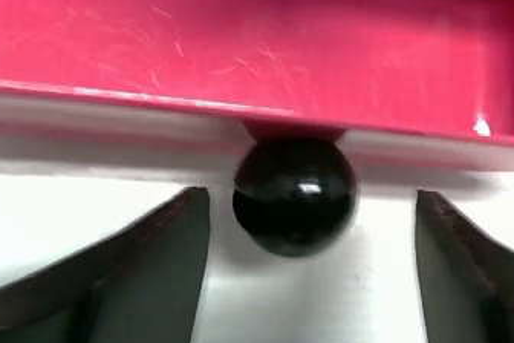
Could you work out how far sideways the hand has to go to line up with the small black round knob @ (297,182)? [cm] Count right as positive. -0.2
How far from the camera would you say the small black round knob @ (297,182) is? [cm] 13.5
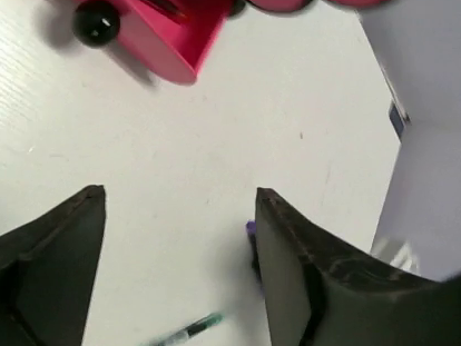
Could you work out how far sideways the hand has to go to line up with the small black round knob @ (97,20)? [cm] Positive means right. -5.5
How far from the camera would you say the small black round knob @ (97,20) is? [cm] 26.8
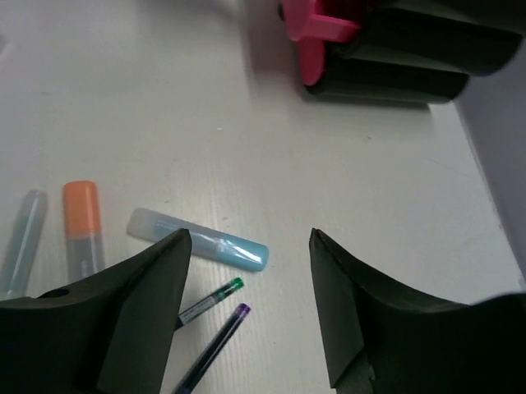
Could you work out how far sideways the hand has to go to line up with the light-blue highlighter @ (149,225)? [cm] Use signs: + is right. -8.8
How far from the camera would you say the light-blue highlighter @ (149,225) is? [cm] 26.5
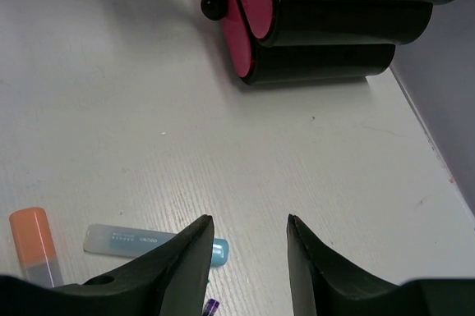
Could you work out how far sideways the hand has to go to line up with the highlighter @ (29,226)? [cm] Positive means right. -17.2
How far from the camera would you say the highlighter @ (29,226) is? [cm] 24.2
